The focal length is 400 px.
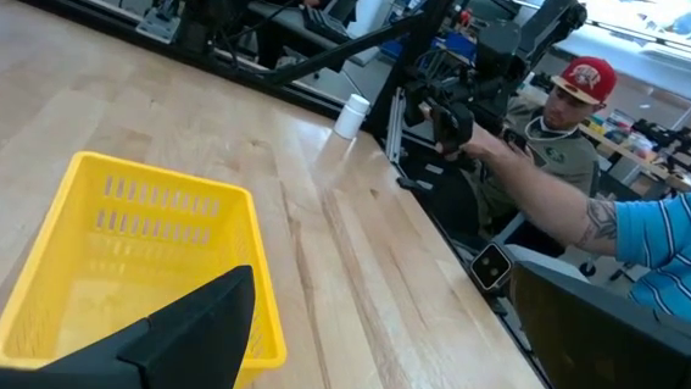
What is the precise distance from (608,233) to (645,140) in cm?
335.2

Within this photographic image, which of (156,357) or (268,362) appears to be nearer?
(156,357)

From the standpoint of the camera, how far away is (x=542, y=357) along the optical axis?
0.299 ft

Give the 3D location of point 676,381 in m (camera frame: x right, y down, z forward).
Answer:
(0.050, 0.028, 0.058)

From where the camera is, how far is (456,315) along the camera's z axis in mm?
394

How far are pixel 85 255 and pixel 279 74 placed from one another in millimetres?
533

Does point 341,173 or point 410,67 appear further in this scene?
point 410,67

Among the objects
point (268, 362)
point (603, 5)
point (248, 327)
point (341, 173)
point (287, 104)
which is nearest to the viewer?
point (248, 327)

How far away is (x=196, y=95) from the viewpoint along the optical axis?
56.0 centimetres

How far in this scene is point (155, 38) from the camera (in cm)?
62.5

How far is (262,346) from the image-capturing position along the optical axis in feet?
0.65

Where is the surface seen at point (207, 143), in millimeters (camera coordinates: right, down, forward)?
(-159, -59, 457)

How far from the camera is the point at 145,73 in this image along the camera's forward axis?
1.779 ft

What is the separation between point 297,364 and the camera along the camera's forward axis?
0.26m

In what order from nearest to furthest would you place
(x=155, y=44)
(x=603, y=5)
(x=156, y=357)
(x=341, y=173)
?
(x=156, y=357), (x=341, y=173), (x=155, y=44), (x=603, y=5)

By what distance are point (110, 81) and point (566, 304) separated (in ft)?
1.77

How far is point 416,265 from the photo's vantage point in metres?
0.44

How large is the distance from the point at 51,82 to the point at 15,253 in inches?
10.25

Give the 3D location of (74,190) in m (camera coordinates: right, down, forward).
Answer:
(-0.155, -0.002, 0.223)

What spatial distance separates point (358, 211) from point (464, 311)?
0.17 metres

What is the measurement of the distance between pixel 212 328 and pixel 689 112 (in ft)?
16.36

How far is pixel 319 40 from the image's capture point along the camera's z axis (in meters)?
1.13

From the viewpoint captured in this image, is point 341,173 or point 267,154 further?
point 341,173
